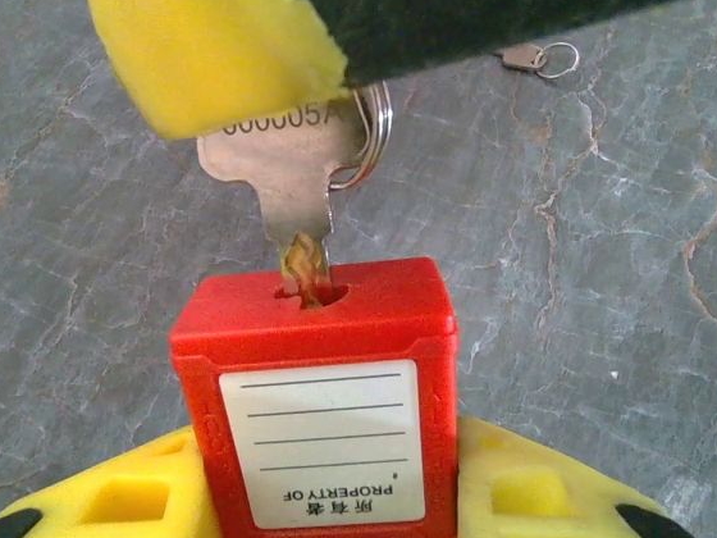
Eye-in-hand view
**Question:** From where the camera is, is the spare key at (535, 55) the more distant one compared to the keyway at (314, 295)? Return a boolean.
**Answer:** True

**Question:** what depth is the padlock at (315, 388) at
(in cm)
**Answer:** About 6.7cm

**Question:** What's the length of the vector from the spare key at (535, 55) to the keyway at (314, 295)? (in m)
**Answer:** About 0.266m

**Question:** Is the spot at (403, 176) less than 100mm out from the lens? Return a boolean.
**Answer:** False

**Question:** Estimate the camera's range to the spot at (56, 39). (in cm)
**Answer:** About 30.1cm

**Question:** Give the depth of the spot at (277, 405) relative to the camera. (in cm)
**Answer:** About 6.8cm

